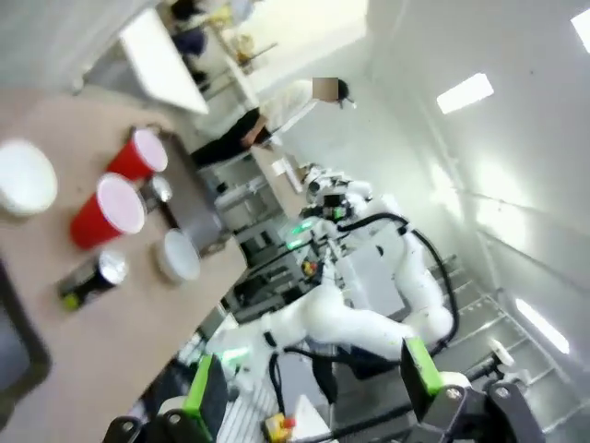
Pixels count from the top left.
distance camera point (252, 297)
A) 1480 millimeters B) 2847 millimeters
B)
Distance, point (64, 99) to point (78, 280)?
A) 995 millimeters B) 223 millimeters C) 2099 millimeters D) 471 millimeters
D)
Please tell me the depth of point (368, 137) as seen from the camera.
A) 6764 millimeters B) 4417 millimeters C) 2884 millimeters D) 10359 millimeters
B)
